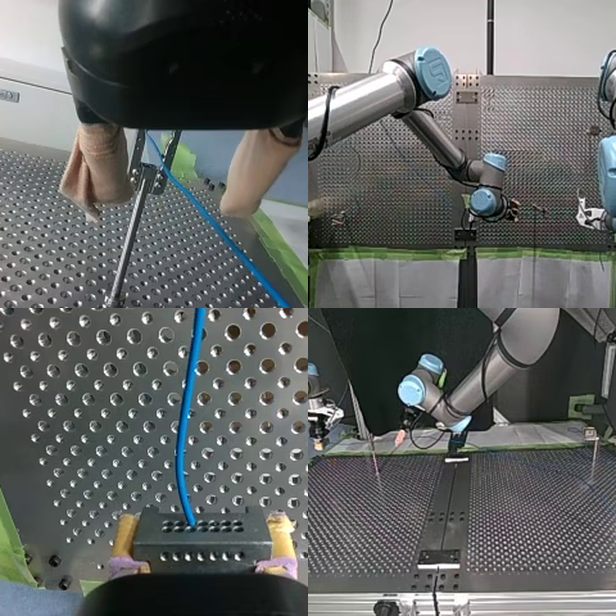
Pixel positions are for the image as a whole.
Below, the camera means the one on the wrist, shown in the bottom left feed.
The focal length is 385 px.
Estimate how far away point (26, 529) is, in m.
0.341
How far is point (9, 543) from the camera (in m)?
0.356
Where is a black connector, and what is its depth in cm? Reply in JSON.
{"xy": [202, 539], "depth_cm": 10.8}
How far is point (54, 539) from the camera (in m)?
0.342
